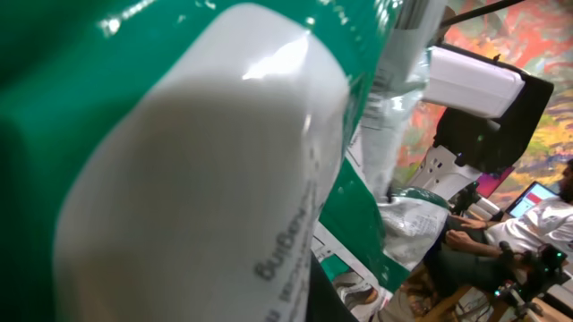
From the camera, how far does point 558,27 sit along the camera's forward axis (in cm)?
242.0

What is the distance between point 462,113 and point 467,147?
1.76 inches

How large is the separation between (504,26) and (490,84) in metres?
2.98

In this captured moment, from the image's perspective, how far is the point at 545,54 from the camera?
2.46 meters

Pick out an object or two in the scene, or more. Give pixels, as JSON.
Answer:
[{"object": "bag", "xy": [198, 170]}]

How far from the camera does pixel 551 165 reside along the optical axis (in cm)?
263.2

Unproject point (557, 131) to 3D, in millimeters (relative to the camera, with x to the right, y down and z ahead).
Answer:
(2443, -284, 2601)

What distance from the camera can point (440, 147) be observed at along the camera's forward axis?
404mm

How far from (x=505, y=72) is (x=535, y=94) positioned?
1.97 inches

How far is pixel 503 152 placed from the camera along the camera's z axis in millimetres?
356

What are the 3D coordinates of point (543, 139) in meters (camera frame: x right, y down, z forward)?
(2.338, -0.205, 2.627)

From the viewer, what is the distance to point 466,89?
0.30 metres

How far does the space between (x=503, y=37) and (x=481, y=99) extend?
2.95 meters

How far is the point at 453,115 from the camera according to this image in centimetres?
38.6

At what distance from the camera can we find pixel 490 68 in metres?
0.30
